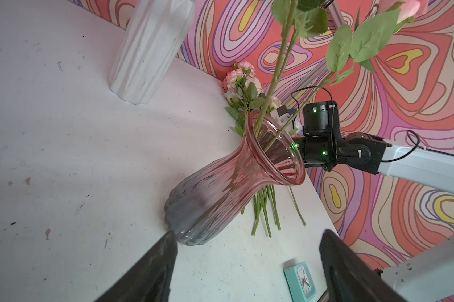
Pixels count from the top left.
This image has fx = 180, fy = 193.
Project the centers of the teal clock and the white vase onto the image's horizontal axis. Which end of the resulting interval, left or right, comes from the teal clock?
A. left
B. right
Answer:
B. right
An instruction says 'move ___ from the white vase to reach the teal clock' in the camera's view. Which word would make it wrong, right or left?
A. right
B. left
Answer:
B. left
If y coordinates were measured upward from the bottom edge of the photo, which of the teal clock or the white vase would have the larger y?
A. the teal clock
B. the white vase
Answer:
B. the white vase
